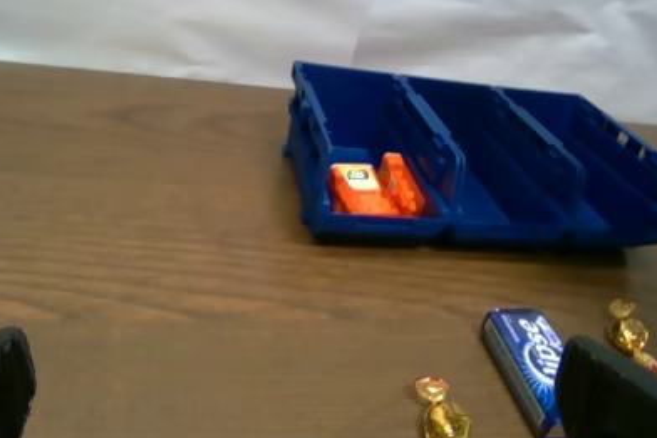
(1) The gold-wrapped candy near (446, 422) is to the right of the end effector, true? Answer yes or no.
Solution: yes
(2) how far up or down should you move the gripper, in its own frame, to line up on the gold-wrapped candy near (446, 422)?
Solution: 16.6 centimeters down
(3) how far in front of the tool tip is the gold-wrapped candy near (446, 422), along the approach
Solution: 12.3 centimeters
